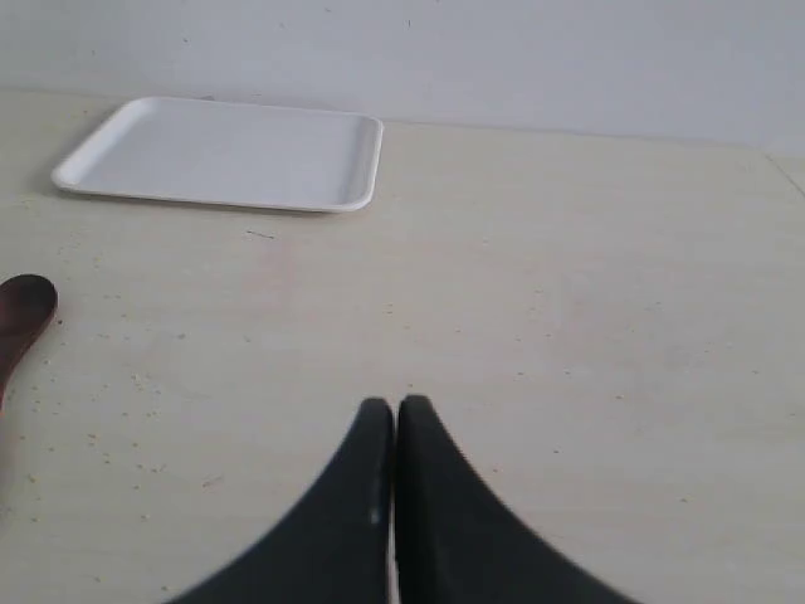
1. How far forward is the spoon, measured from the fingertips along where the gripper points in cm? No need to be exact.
25 centimeters
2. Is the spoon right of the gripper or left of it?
left
